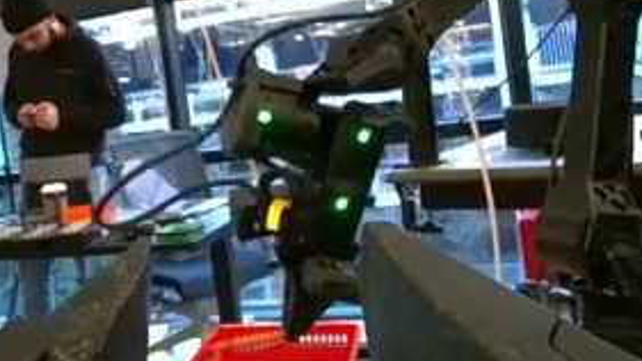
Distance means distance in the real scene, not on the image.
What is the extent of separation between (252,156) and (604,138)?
1.022 ft

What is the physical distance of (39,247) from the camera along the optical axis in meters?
2.095

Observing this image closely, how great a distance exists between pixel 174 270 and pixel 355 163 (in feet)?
6.936

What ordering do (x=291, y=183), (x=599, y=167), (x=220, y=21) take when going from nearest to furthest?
(x=291, y=183)
(x=599, y=167)
(x=220, y=21)

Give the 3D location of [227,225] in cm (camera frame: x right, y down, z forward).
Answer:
(-28.9, 13.4, 223.8)

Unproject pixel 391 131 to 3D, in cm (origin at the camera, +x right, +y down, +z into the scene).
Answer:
(5.4, -4.1, 62.8)

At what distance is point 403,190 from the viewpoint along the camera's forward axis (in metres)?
1.241

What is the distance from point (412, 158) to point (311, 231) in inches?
26.17

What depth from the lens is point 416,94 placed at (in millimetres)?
1208

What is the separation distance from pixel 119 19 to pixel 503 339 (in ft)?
11.738

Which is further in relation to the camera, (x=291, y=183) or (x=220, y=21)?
(x=220, y=21)

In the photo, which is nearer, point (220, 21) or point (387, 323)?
point (387, 323)

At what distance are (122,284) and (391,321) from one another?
32 mm

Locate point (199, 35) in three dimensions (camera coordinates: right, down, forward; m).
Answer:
(-0.574, -0.683, 3.419)

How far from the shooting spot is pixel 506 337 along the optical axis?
2.94 inches

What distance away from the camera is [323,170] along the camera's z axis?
2.041 ft

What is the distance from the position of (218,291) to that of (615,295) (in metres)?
1.822

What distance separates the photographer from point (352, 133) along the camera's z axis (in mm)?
610

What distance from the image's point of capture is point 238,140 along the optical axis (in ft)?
1.933

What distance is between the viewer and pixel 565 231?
2.313ft

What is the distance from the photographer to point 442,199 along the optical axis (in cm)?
119.4

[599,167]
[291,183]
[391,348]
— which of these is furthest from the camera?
[599,167]
